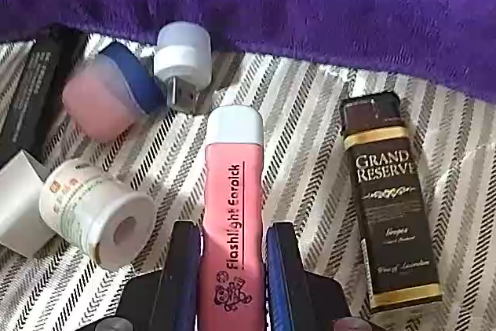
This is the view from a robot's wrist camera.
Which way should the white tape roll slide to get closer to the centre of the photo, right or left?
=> Right.
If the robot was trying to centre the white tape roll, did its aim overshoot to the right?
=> Yes.
